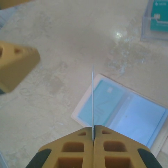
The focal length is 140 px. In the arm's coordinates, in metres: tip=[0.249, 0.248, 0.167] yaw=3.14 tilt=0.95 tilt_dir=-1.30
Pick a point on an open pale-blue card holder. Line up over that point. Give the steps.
Open pale-blue card holder: at (122, 112)
Where the gripper would land: (128, 141)
Error right in the image ≈ -0.006 m
Error up in the image ≈ 0.048 m
Image right, in the arm's axes = (cos(yaw), sin(yaw)) = (cos(3.14), sin(3.14)) = (-1.000, 0.002)
Image up, in the arm's axes = (-sin(yaw), cos(yaw)) = (-0.002, -1.000)
Move = error right * image right + error up * image up = -0.006 * (-1.000, 0.002) + 0.048 * (-0.002, -1.000) = (0.006, -0.048) m
Goal = tip + move = (0.249, 0.248) + (0.006, -0.048) = (0.255, 0.200) m
Length of the move = sqrt(0.006^2 + (-0.048)^2) = 0.048 m
Lined up before the move (within 0.02 m)? 0.048 >= 0.02, so no
